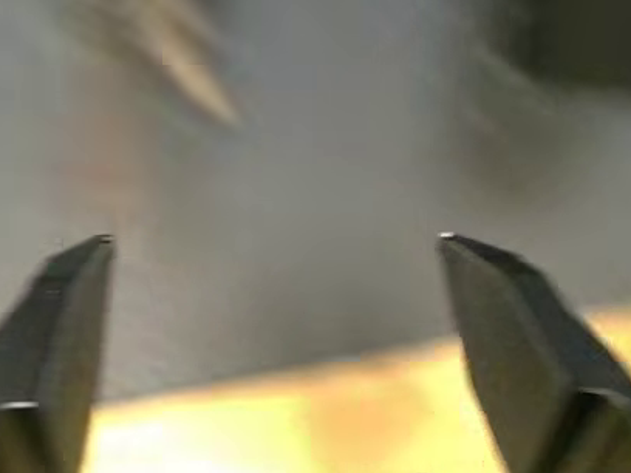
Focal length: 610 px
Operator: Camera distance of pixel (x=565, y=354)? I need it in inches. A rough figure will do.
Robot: approximately 4 in
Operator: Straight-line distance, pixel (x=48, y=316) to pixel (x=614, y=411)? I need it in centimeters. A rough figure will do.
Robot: approximately 8 cm
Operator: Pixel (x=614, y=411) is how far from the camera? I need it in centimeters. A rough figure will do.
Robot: approximately 8 cm
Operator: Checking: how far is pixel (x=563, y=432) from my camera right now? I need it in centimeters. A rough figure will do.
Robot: approximately 9 cm
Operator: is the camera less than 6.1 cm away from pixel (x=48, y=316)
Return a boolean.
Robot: false
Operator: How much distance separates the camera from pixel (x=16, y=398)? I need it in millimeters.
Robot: approximately 77 mm
